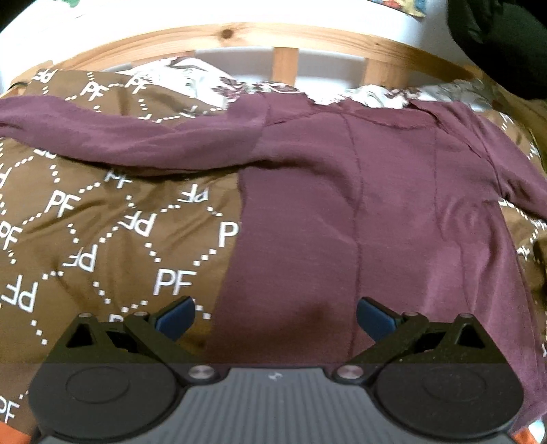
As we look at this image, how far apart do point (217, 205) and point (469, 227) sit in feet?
0.995

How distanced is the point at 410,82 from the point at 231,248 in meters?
0.525

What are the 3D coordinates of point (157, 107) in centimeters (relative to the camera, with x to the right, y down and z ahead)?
(-16.9, -18.5, 29.8)

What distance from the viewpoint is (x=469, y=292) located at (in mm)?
194

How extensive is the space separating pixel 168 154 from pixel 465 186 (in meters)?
0.367

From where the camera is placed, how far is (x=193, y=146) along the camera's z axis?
0.770 feet

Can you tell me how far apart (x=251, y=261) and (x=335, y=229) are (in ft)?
0.275

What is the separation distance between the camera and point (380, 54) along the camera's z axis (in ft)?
1.242

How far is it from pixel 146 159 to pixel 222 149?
0.079 meters

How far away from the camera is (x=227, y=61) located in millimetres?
382

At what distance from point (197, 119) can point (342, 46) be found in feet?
1.033

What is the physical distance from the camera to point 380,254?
20.7cm

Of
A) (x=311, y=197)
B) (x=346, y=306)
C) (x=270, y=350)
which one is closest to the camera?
(x=270, y=350)

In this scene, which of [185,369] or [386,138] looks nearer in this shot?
[185,369]

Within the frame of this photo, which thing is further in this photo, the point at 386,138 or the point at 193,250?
the point at 386,138

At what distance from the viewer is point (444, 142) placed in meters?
0.277

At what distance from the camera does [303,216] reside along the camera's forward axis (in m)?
0.236

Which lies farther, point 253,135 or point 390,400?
point 253,135

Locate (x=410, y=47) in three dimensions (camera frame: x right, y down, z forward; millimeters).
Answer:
(281, -399, 365)

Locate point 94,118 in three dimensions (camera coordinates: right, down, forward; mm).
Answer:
(-214, -140, 217)

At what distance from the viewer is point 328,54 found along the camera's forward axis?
392 mm

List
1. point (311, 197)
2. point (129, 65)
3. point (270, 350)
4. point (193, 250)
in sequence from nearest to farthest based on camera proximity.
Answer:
point (270, 350)
point (193, 250)
point (311, 197)
point (129, 65)

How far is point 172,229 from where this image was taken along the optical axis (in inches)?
9.05
